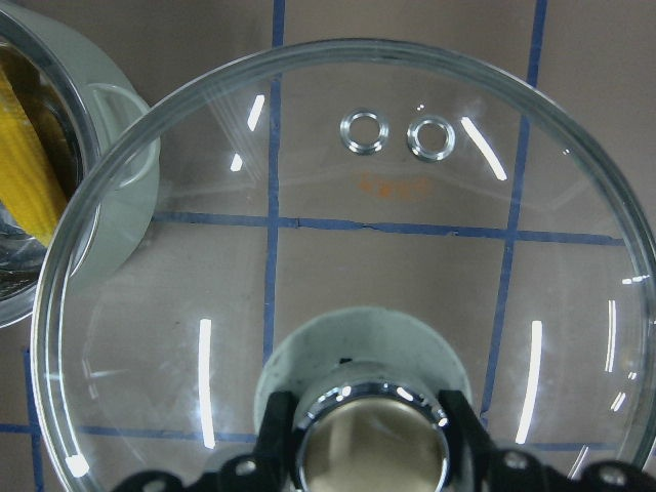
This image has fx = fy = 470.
Comparing the spot at pixel <427, 396> with the spot at pixel <52, 180>, the object at greater depth is the spot at pixel <52, 180>.
Comparing the spot at pixel <597, 222> with the spot at pixel <44, 175>, the object at greater depth is the spot at pixel <597, 222>.
Comparing the spot at pixel <16, 95> with the spot at pixel <263, 77>, the object at greater depth is the spot at pixel <16, 95>.
The spot at pixel <37, 148> lies at roughly 370 mm from the camera.
